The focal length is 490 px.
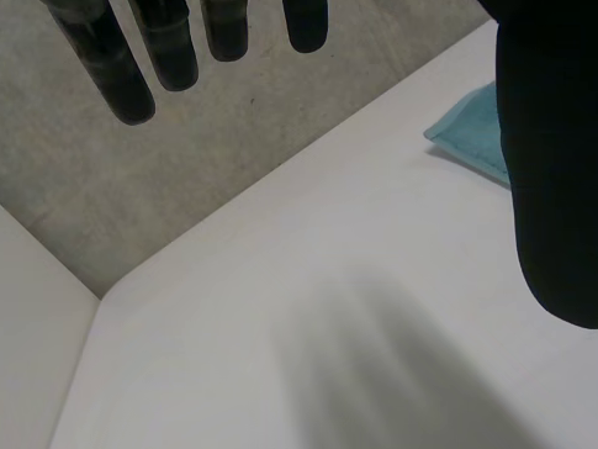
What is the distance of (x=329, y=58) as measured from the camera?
690mm

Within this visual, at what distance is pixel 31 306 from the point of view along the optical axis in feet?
1.892

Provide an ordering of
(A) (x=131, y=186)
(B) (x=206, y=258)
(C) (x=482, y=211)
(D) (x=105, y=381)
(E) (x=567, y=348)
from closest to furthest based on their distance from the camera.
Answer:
(E) (x=567, y=348) → (C) (x=482, y=211) → (D) (x=105, y=381) → (B) (x=206, y=258) → (A) (x=131, y=186)

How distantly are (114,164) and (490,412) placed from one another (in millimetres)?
603

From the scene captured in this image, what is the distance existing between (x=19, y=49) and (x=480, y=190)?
1.899 ft

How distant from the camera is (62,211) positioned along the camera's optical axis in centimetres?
69.2

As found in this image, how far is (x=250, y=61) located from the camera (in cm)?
67.0

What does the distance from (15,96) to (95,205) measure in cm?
16.9

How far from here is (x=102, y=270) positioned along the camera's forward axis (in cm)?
73.3

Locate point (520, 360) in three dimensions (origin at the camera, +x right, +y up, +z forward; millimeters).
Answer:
(108, -66, 229)

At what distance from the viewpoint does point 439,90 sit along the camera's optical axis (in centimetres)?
59.1

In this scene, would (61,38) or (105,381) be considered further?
(61,38)

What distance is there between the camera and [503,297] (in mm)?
268

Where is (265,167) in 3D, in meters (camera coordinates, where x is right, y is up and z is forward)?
(-0.049, 0.085, 0.726)

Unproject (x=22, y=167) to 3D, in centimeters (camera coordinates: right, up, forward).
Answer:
(-37.0, 7.7, 66.2)

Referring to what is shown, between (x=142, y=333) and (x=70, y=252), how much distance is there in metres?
0.257

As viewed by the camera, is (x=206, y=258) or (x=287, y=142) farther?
(x=287, y=142)

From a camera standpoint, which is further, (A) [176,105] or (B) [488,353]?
(A) [176,105]

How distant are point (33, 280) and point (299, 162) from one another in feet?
1.225

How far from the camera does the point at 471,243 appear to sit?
32.1cm

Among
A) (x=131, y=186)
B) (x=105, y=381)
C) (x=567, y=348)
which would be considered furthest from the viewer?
(x=131, y=186)

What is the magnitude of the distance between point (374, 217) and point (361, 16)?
381 mm

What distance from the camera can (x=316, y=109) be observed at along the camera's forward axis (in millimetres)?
710
